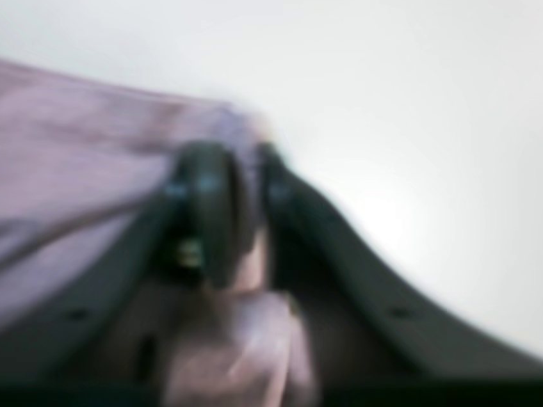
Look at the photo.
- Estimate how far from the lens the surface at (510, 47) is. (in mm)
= 126
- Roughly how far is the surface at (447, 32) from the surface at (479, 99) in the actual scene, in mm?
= 26
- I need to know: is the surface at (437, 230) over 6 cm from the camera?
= Yes.
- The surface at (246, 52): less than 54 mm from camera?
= No.
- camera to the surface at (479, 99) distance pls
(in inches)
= 5.1
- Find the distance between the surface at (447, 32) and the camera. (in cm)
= 12.0
